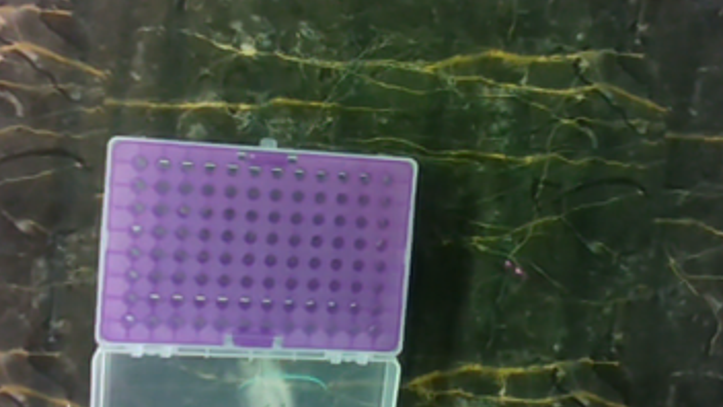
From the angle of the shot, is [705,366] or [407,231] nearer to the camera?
[407,231]

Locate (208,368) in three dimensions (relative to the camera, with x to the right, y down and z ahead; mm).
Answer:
(-66, 71, 404)

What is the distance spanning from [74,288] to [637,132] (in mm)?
263

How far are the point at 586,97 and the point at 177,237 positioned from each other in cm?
19.6

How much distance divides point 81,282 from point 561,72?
23.4cm

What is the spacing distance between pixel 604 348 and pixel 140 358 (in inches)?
8.39

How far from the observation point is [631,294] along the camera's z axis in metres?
0.439

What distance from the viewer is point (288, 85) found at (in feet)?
1.339

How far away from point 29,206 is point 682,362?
0.308 m

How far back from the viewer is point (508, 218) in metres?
0.427

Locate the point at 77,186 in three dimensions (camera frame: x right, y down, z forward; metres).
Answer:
(-0.122, -0.008, 0.401)

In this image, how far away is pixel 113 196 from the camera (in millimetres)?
360

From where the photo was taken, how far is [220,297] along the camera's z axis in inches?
14.56

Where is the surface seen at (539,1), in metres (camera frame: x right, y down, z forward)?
(0.081, -0.092, 0.419)

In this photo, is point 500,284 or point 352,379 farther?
point 500,284

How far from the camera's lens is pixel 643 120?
43.1cm

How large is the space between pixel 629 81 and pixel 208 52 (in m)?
0.193

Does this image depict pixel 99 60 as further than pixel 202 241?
Yes

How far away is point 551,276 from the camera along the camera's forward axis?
0.433 metres

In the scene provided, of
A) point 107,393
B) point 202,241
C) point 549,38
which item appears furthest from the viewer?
point 549,38

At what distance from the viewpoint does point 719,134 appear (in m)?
0.437

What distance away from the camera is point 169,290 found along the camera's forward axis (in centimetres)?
36.6

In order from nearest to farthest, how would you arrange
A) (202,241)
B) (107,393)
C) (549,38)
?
(202,241), (107,393), (549,38)
